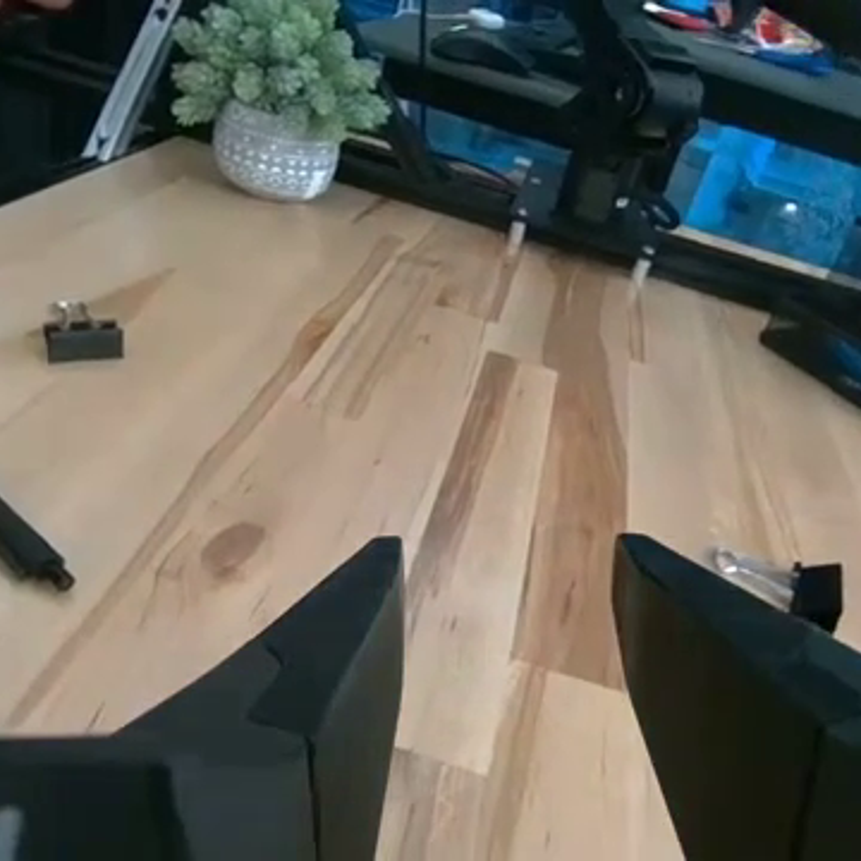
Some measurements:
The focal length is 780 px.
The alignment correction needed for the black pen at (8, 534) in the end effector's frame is 158 mm left and 69 mm down.
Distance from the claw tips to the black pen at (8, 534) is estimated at 220 mm.
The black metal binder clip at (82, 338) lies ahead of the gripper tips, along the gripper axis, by 255 mm.
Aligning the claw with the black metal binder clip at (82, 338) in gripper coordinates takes 179 mm left and 31 mm down.
